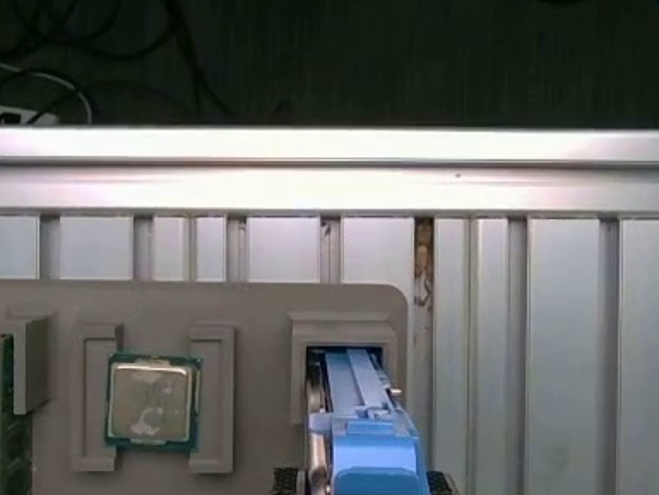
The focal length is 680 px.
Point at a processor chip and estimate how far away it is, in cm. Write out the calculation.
Pixel: (151, 401)
Edges: (107, 401), (198, 405)
Span in pixels = sqrt((198 - 107)^2 + (405 - 401)^2) = 91 px
True span: about 3.6 cm
Distance = focal length * true span / span in pixels = 680 * 3.6 / 91 = 26.9 cm
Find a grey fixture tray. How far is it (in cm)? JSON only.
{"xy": [243, 314], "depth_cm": 27.9}
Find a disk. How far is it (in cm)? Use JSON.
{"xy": [353, 387], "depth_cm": 19.1}
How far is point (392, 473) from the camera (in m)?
0.131
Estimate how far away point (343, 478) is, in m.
0.131
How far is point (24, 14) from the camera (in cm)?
112.3
